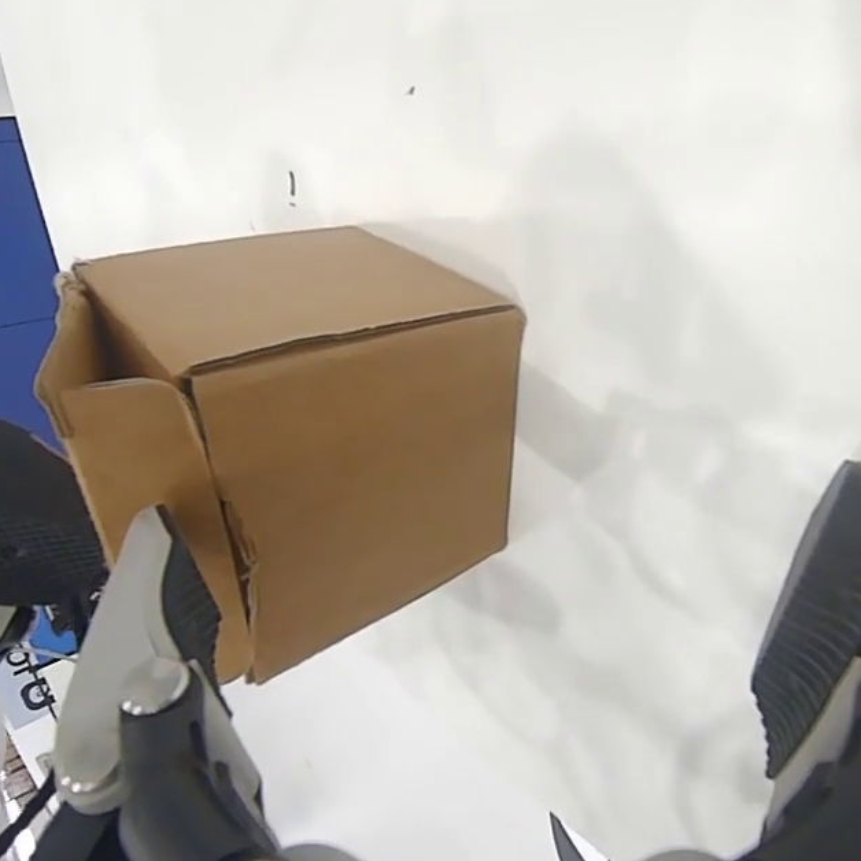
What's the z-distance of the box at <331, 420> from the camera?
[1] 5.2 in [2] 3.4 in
1
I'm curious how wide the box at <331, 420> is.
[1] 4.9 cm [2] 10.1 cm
2
